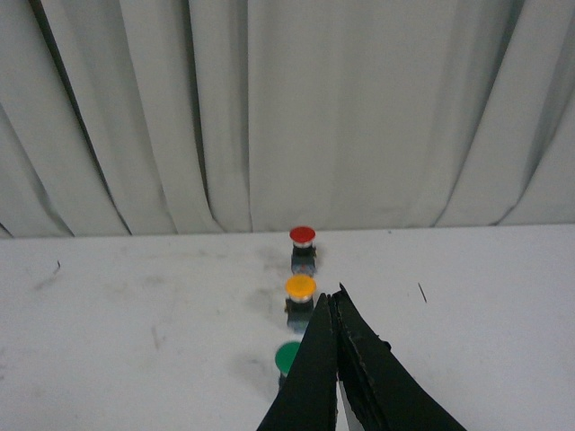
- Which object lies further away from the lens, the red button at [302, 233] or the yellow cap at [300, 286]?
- the red button
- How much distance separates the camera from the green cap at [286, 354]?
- approximately 35.2 centimetres
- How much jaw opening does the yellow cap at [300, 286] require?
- approximately 3.6 centimetres
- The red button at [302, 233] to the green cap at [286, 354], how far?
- approximately 20.8 centimetres
